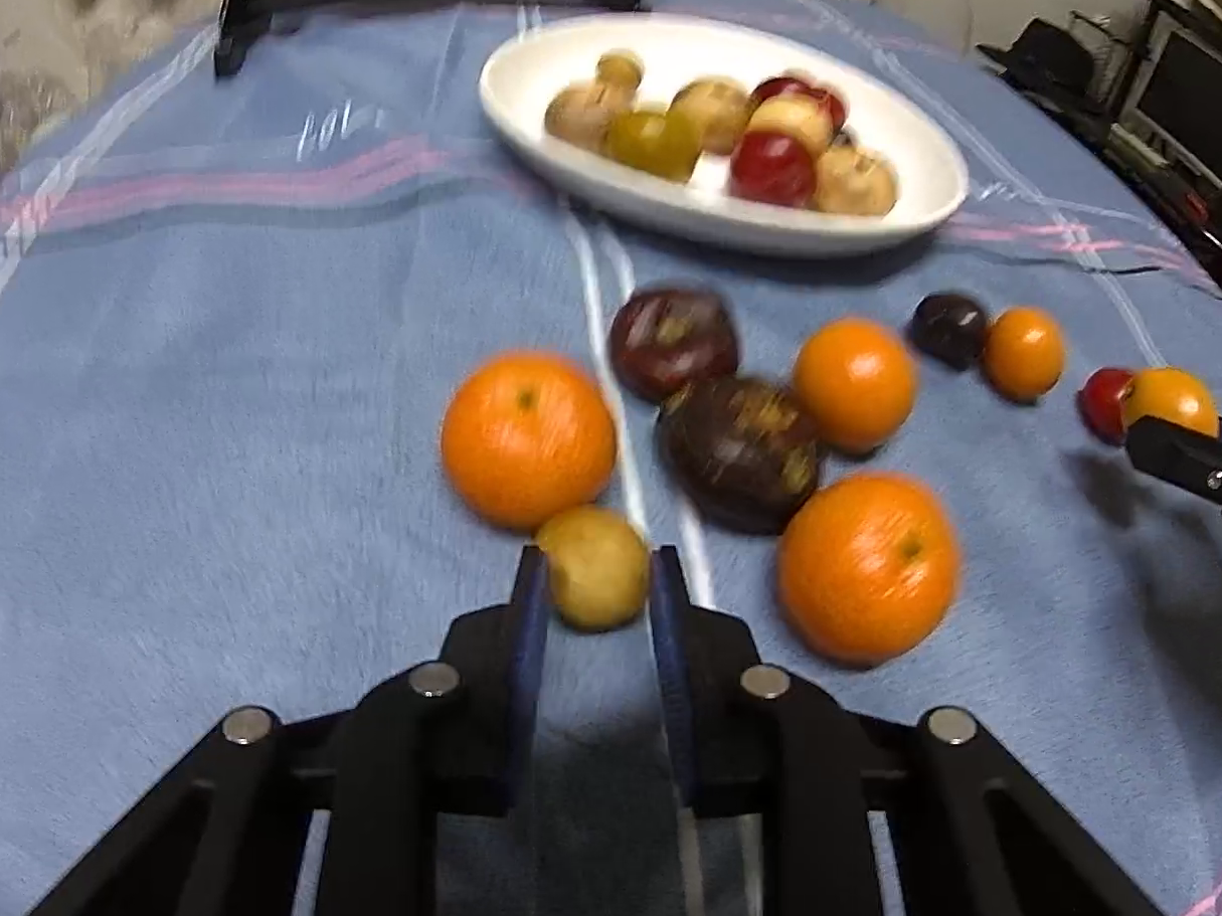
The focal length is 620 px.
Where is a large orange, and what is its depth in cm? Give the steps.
Location: (525, 436)
Opposite edges: (449, 478), (602, 398)
Span in the image = √((602 − 449)² + (478 − 398)²) = 173 px
True span ≈ 4.2 cm
Depth = focal length × true span ÷ span in the image = 620 × 4.2 ÷ 173 = 15.1 cm
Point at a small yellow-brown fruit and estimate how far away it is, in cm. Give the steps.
Location: (597, 555)
Opposite edges: (579, 506), (616, 628)
Span in the image = √((616 − 579)² + (628 − 506)²) = 127 px
True span ≈ 2.9 cm
Depth = focal length × true span ÷ span in the image = 620 × 2.9 ÷ 127 = 14.2 cm
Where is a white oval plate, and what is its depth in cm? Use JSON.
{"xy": [525, 73], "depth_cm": 30.3}
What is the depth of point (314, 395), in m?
0.180
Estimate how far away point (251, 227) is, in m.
0.231
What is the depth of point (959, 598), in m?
0.151
